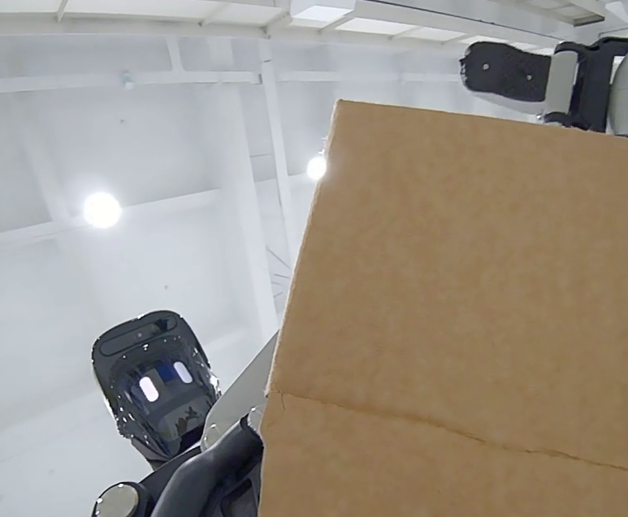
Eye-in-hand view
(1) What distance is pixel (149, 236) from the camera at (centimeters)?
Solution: 556.0
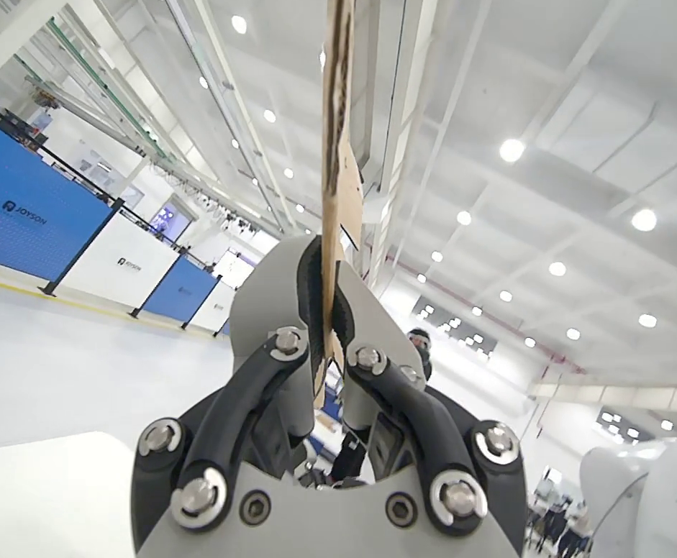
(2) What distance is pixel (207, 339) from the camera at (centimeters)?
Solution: 587.8
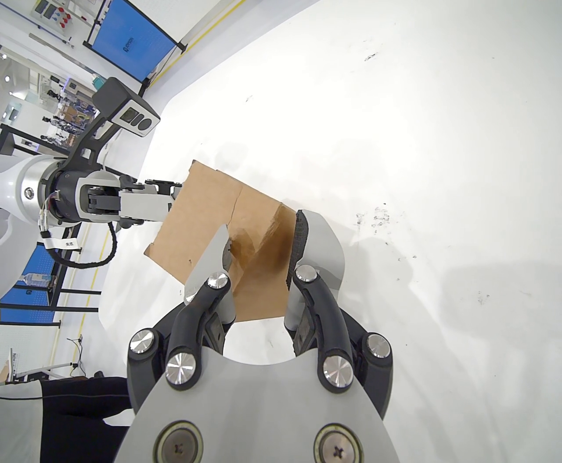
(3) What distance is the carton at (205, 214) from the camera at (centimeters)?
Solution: 13.1
